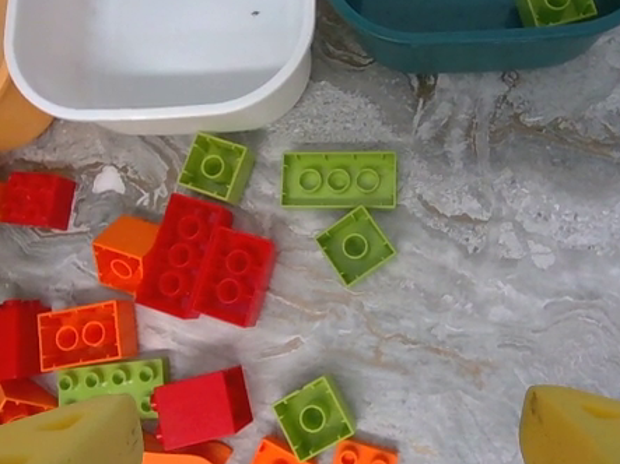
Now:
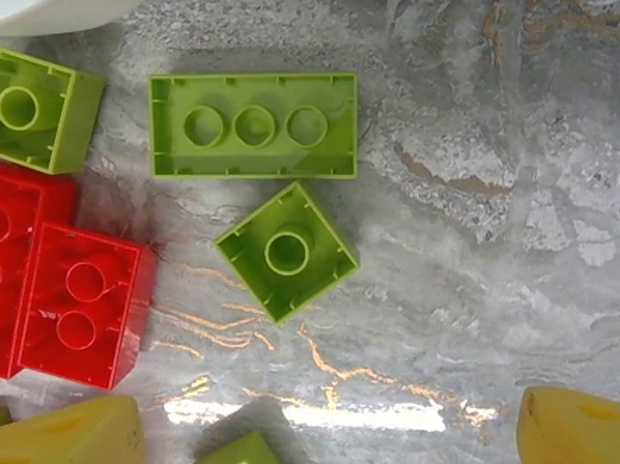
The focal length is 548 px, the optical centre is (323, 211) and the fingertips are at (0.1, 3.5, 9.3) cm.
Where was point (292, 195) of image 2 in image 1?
[359, 212]
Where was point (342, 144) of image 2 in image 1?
[387, 191]
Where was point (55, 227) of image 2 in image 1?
[225, 229]
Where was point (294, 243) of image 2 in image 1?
[359, 240]
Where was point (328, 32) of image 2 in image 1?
[380, 134]
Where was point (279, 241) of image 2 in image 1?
[350, 239]
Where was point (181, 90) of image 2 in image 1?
[298, 161]
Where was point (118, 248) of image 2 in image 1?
[259, 242]
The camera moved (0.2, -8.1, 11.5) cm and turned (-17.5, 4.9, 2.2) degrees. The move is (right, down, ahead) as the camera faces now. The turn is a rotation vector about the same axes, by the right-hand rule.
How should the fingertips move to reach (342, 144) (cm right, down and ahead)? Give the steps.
In image 1: (387, 191)
Lens distortion: small
Corrected for the turn = (387, 191) rotated by (17.5, -4.9, -2.2) degrees = (338, 15)
Shift in y = 15 - 144 = -129 px
Pixels from centre = 15 - 211 = -196 px
Depth = (focal length * move down - pixels from centre * move ahead) / shift = (548 * (-8.1) - (-196) * 11.5) / (-129) = (-4438.8 - (-2254)) / (-129) = -2184.8 / (-129) = 16.9 cm
Right of the camera = (x - centre x) * depth / focal length = (342 - 323) * 16.9 / 548 = 0.6 cm
Down from the camera = (y - centre y) * depth / focal length = (144 - 211) * 16.9 / 548 = -2.1 cm
From the fingertips = (right, down, depth) - fingertips = (0.6, -2.1, 16.9) - (0.1, 3.5, 9.3) = (0.5, -5.6, 7.6) cm
Would closing now pinch that exact spot? no
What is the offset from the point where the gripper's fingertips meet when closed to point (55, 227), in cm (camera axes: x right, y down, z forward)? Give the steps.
In image 1: (225, 229)
Lens distortion: small
Corrected for the turn = (225, 229) rotated by (17.5, -4.9, -2.2) degrees = (168, 61)
Shift in y = 61 - 227 = -166 px
Pixels from centre = 61 - 211 = -150 px
Depth = (focal length * move down - pixels from centre * move ahead) / shift = (548 * (-8.1) - (-150) * 11.5) / (-166) = (-4438.8 - (-1725)) / (-166) = -2713.8 / (-166) = 16.3 cm
Right of the camera = (x - centre x) * depth / focal length = (55 - 323) * 16.3 / 548 = -8.0 cm
Down from the camera = (y - centre y) * depth / focal length = (227 - 211) * 16.3 / 548 = 0.5 cm
From the fingertips = (right, down, depth) - fingertips = (-8.0, 0.5, 16.3) - (0.1, 3.5, 9.3) = (-8.1, -3.0, 7.0) cm
Would closing now pinch that exact spot? no
